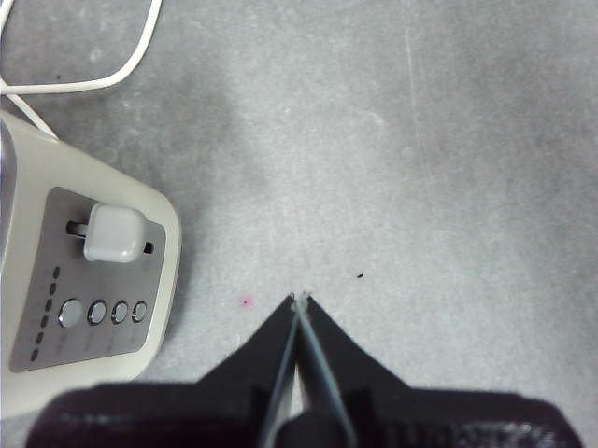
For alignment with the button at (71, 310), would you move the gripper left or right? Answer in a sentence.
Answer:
In this image, the button at (71, 310) sits on the gripper's left.
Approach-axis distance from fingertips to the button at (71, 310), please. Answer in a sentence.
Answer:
To be level with the button at (71, 310), the gripper must still advance 63 millimetres.
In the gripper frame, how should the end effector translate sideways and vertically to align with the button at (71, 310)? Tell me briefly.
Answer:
The gripper should go 115 millimetres left and 43 millimetres down.
